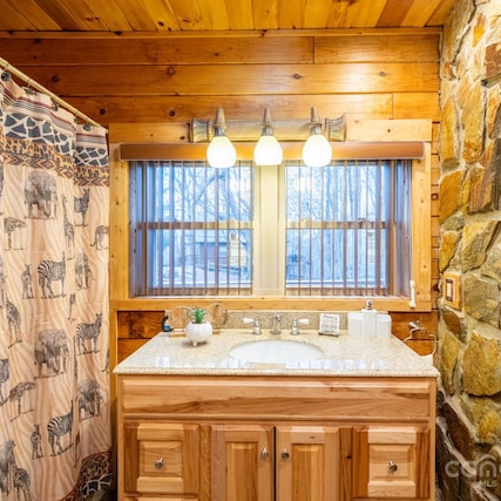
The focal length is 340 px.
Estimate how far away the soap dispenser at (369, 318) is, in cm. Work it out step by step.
Edge pixels: (369, 299), (369, 337)
Real size: about 17.9 cm
Apparent size = 337 - 299 = 38 px
Distance from the camera = focal length * real size / apparent size = 340 * 17.9 / 38 = 160.2 cm
